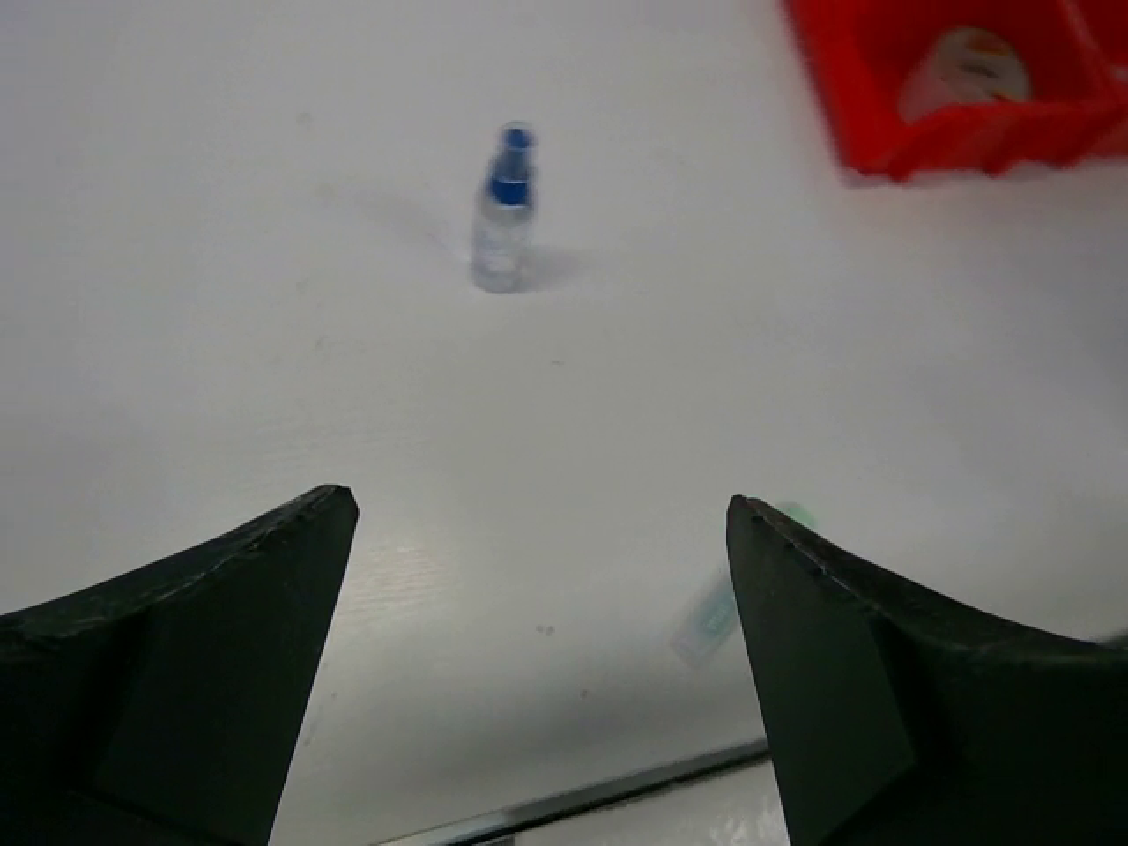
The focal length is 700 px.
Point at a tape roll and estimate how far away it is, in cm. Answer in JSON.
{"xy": [973, 66], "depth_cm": 54.1}
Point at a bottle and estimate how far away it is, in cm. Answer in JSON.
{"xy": [503, 219], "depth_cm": 36.3}
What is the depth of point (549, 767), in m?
0.36
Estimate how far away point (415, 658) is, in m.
0.37
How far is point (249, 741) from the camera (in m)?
0.10
